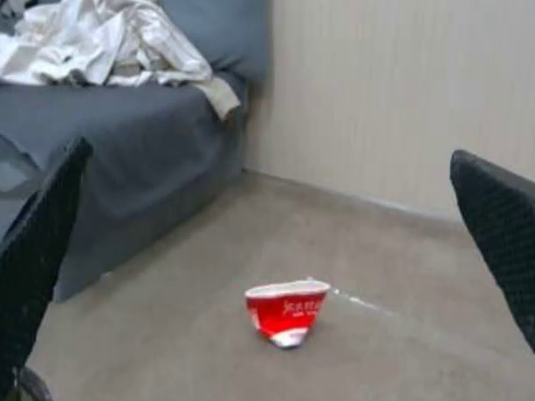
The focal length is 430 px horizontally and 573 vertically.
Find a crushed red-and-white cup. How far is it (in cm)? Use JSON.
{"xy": [283, 309], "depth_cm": 76.6}
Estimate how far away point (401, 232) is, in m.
1.12
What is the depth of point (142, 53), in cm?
114.1
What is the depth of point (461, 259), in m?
1.00
